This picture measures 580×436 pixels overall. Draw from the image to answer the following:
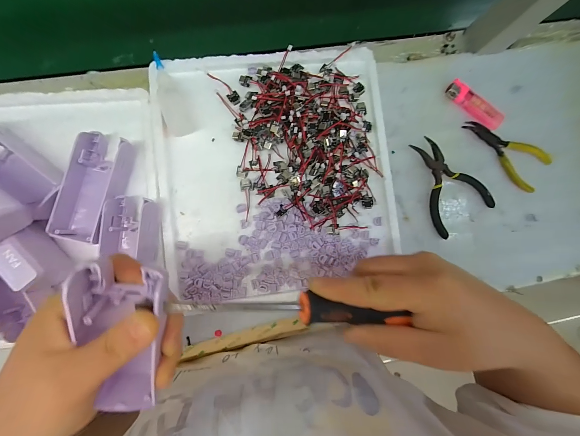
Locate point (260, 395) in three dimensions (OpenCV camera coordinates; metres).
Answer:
(-0.021, 0.130, 0.184)

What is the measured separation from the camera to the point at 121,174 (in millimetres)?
256

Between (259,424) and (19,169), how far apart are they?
340 mm

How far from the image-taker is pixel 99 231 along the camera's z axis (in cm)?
23.9

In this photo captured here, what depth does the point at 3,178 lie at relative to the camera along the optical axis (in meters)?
0.26

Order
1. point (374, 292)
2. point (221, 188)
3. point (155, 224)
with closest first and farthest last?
point (374, 292)
point (155, 224)
point (221, 188)

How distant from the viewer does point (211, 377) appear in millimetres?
222

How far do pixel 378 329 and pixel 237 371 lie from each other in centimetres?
13.3

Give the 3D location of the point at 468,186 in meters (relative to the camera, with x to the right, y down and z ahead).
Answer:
(0.221, -0.039, 0.311)

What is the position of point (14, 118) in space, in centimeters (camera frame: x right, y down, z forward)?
(-28.8, -10.4, 26.3)

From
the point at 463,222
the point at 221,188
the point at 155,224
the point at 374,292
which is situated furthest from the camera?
the point at 463,222

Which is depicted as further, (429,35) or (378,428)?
(429,35)

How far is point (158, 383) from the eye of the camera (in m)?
0.16

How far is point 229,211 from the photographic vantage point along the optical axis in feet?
0.91

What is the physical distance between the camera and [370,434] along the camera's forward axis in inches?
6.45

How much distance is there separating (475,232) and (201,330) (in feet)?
1.14

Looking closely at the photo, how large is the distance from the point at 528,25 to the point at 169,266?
0.47 m

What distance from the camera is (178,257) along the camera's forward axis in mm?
267

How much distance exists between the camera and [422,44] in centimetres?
32.6

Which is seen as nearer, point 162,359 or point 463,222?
point 162,359

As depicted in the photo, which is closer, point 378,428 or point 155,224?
point 378,428

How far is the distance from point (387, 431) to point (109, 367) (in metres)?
0.18

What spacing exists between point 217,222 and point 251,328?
0.411 feet
